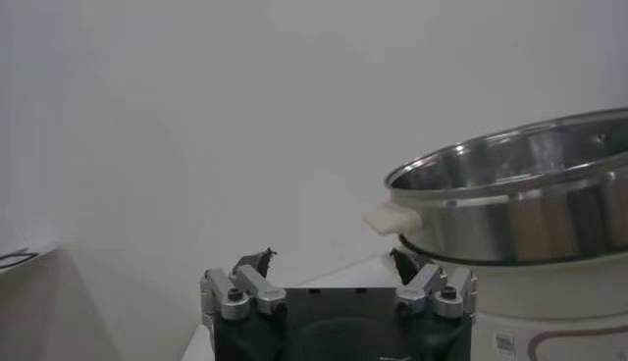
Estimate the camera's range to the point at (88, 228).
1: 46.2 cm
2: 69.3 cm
2: 69.3 cm
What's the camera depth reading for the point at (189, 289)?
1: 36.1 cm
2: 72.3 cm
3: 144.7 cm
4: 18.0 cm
2: 72.3 cm
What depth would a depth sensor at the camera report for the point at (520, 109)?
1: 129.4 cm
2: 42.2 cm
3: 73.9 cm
3: 73.9 cm
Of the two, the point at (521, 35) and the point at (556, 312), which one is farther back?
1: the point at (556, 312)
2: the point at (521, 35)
2: the point at (521, 35)
